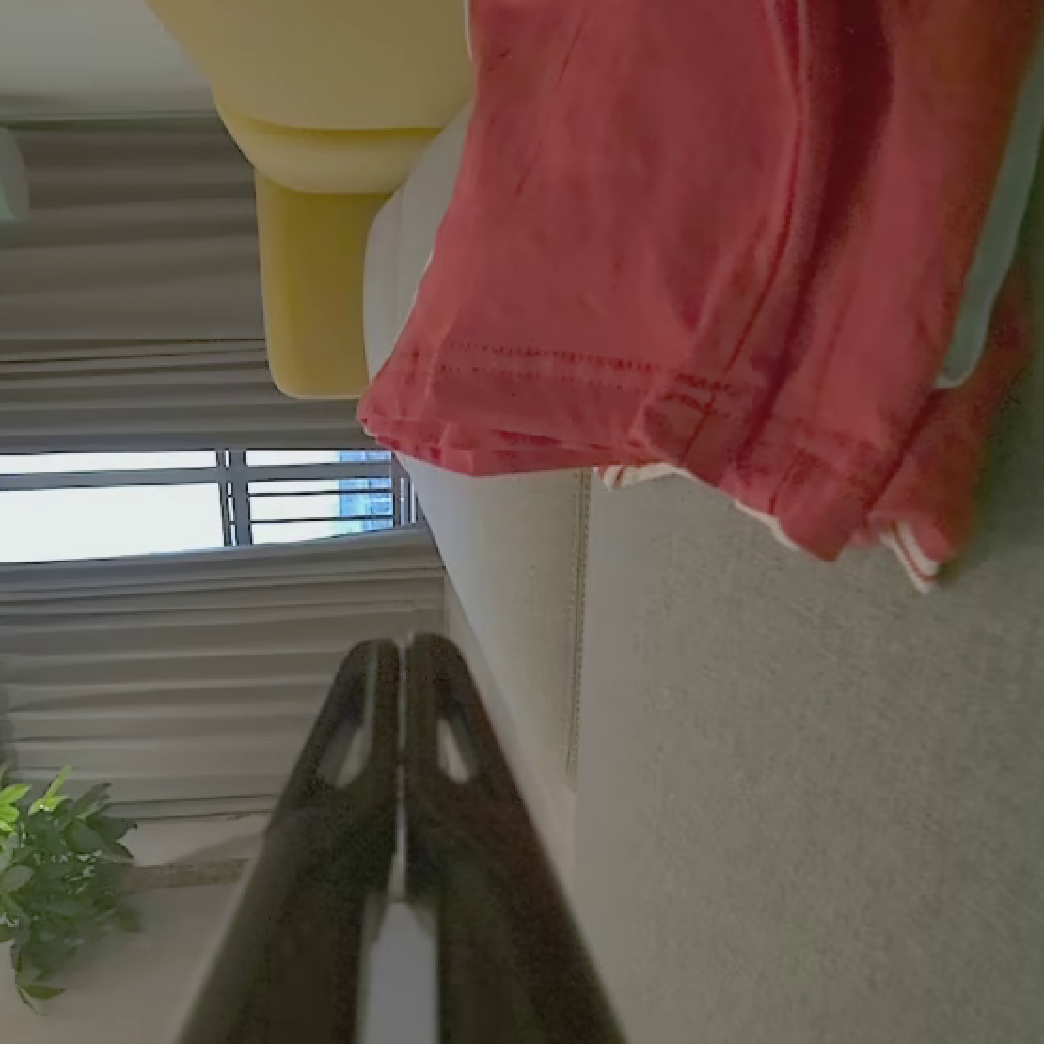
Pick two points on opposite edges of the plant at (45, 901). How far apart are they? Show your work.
Physical span ≈ 73.9 cm
Endpoints: (41, 793), (50, 998)
Span in the image = √((50 − 41)² + (998 − 793)²) = 205 px
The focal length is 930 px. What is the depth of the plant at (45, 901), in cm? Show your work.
Depth = focal length × physical span / span in the image = 930 × 73.9 / 205 = 335.3 cm
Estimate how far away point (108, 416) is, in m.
3.697
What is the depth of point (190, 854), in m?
3.853
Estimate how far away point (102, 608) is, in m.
3.969
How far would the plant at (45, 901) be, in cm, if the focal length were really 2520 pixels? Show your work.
Depth = focal length × physical span / span in the image = 2520 × 73.9 / 205 = 908.4 cm
